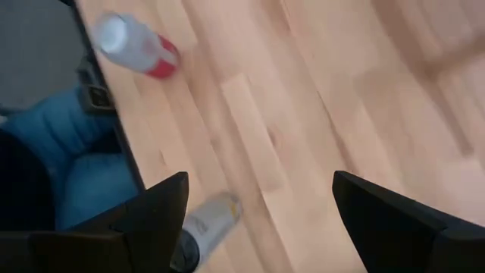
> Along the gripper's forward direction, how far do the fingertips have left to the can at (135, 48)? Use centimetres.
~24.4 cm.
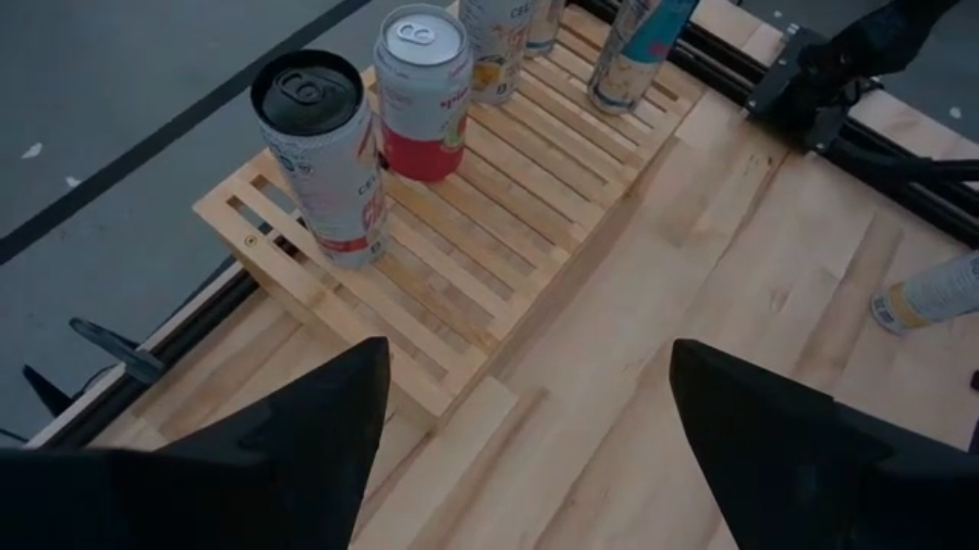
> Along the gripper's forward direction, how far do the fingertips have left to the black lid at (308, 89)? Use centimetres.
~16.8 cm.
